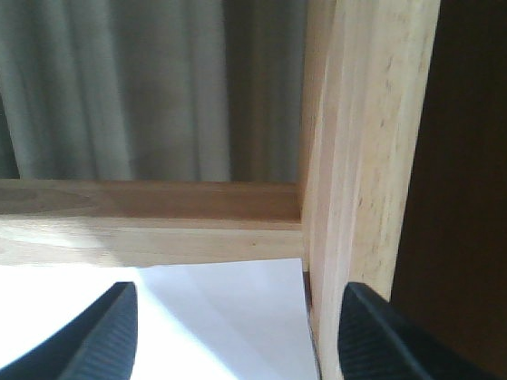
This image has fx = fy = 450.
What is the projected distance from the fingertips to the paper at column 223, row 354 along the approach direction, in centimeters?
Answer:
About 10.9 cm.
To point the jaws dead-on at the paper at column 223, row 354, how much should they move horizontally and vertically in the gripper's own frame, in centimeters?
Answer:
Left 0.9 cm, down 10.3 cm.
